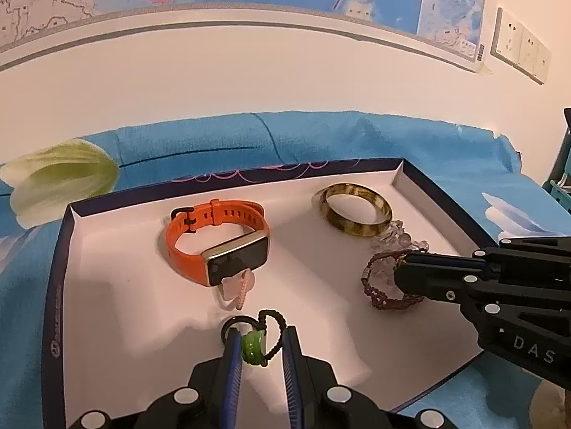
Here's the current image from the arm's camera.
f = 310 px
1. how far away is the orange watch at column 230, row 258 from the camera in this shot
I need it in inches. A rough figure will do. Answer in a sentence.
Seen from the camera, the orange watch at column 230, row 258 lies at a depth of 7in.
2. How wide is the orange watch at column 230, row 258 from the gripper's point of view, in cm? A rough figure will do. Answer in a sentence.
The estimated width of the orange watch at column 230, row 258 is 6cm.
